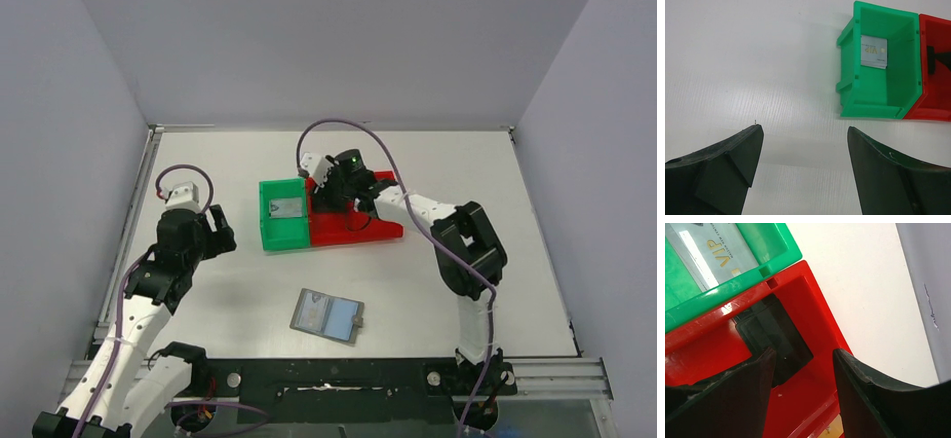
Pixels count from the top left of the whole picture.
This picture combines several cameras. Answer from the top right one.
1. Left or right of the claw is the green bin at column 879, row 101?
For the green bin at column 879, row 101, it's right.
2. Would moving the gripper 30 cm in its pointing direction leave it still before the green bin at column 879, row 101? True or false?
False
